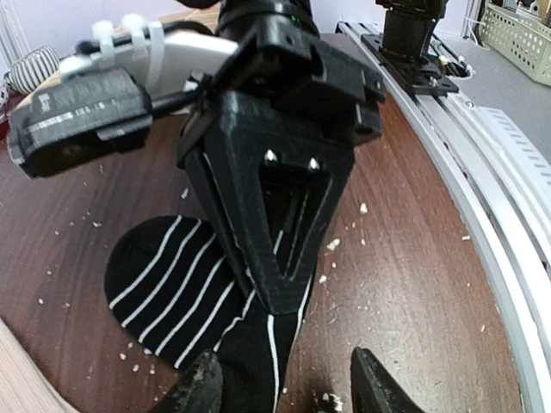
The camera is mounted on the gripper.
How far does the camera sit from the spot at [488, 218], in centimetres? Maybe 16.1 centimetres.
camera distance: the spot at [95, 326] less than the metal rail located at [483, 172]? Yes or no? Yes.
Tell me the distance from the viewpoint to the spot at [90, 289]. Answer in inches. 5.6 inches, roughly.
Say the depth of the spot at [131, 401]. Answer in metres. That's 0.104 metres.
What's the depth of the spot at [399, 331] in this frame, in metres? Its depth is about 0.123 metres.
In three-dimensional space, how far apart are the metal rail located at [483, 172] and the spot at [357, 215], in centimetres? Best guess: 11.9 centimetres.
